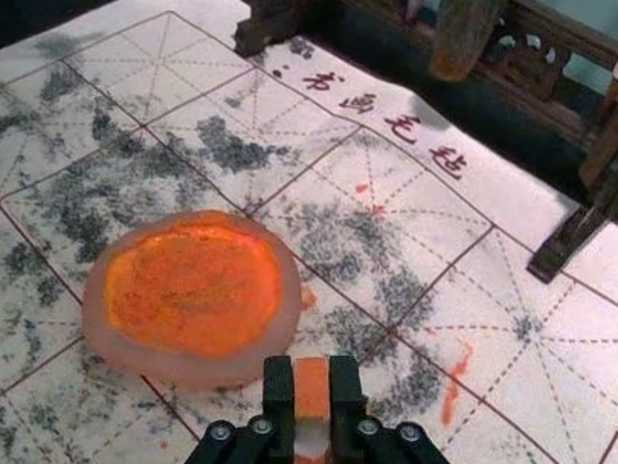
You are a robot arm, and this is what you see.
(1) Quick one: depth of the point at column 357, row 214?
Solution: 33.6 centimetres
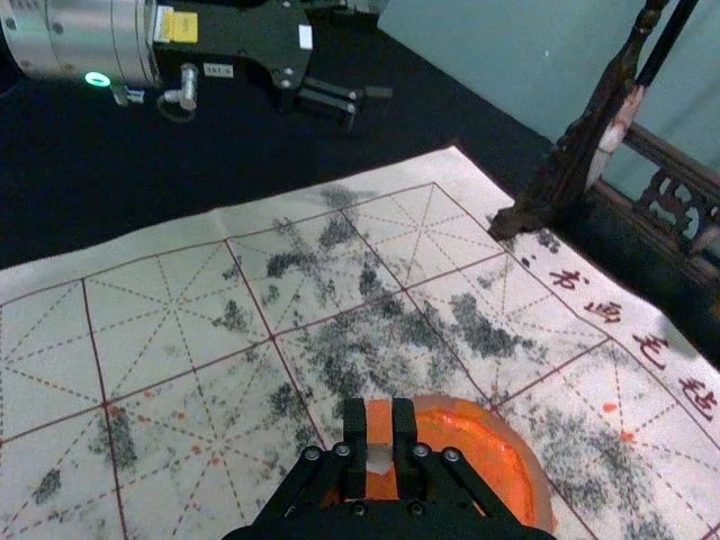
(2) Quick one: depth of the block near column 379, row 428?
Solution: 14.8 centimetres
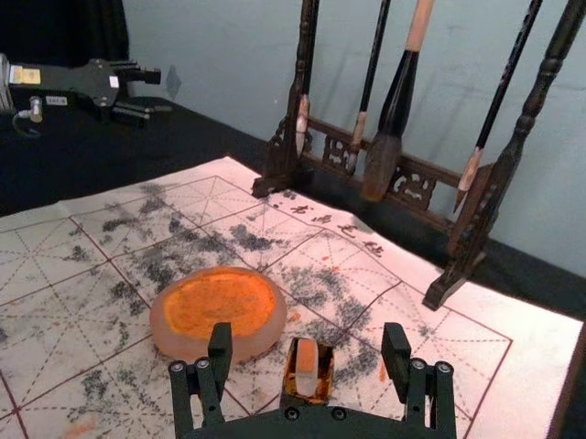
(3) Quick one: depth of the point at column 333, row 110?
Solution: 54.7 centimetres
